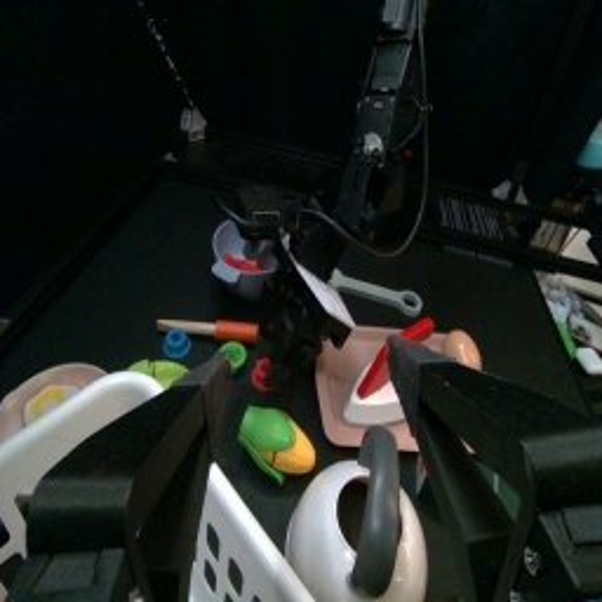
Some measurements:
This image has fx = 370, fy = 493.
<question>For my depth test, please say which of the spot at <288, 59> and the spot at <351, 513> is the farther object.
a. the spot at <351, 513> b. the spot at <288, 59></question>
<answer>b</answer>
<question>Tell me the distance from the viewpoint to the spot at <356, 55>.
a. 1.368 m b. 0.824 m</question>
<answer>b</answer>
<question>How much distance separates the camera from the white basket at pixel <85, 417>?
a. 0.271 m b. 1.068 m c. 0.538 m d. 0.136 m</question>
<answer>a</answer>
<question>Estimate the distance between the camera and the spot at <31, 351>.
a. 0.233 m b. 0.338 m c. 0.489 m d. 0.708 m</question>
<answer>c</answer>
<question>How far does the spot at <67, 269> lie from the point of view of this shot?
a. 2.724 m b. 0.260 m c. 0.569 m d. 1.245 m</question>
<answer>c</answer>
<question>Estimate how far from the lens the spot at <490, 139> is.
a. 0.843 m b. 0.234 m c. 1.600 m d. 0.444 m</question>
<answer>a</answer>
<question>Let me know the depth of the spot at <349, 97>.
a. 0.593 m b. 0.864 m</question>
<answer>b</answer>
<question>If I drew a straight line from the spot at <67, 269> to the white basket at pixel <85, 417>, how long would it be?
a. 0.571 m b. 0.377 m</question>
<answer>b</answer>
